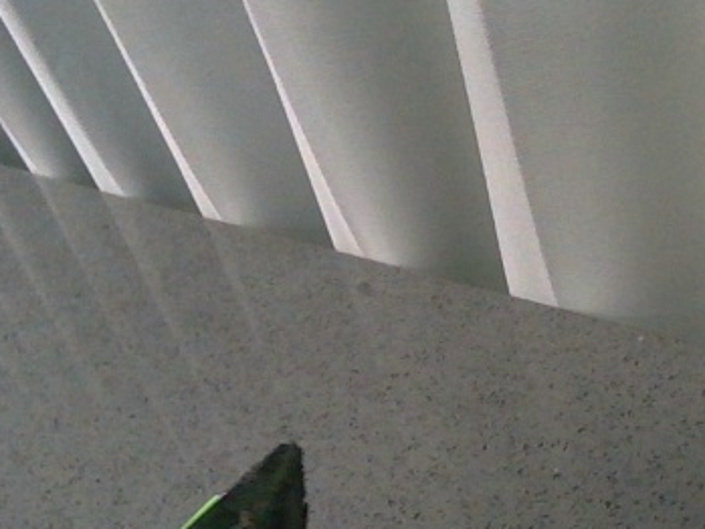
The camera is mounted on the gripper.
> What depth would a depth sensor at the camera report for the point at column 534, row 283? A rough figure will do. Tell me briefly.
Approximately 44 centimetres.
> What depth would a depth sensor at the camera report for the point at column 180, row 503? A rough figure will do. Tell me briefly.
Approximately 40 centimetres.
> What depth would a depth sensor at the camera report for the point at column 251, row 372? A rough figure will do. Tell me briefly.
Approximately 47 centimetres.
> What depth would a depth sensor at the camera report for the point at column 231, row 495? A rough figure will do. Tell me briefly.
Approximately 9 centimetres.
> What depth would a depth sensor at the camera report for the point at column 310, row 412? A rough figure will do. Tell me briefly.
Approximately 43 centimetres.
